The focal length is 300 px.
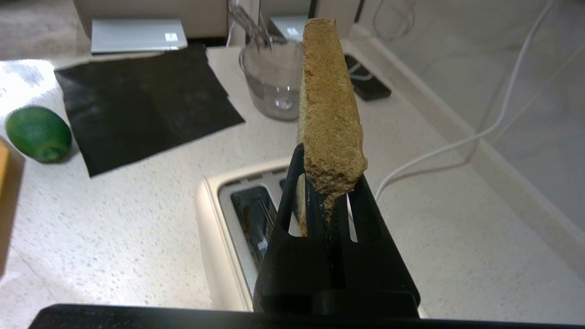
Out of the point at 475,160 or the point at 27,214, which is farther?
the point at 475,160

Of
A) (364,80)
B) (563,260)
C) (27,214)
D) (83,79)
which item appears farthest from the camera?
(364,80)

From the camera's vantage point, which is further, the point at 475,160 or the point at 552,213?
the point at 475,160

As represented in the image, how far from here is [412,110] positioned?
0.617m

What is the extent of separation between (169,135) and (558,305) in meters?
0.606

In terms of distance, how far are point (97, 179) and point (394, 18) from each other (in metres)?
0.702

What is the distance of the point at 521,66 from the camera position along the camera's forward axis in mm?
451

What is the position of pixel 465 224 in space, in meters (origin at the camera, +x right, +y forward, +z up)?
(0.262, 0.452, -0.089)

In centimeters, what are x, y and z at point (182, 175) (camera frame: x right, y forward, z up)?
(-16.5, 43.4, -1.3)

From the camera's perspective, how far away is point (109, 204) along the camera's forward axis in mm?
391

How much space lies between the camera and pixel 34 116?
1.245 feet

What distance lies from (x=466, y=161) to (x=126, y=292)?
1.873ft

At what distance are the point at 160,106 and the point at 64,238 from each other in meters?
0.255

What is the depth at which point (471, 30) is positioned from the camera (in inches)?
21.15

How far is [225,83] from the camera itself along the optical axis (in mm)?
579

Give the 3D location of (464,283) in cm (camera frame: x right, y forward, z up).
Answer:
(22.6, 39.1, -15.5)

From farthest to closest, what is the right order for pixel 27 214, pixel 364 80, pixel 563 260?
pixel 364 80 > pixel 563 260 > pixel 27 214

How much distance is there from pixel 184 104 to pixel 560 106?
58.4 cm

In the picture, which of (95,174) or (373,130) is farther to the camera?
(373,130)

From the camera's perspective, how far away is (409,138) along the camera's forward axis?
0.561m

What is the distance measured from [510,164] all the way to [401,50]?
346mm

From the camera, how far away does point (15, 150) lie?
42.3 cm

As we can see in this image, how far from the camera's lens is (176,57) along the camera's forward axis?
59.1 cm
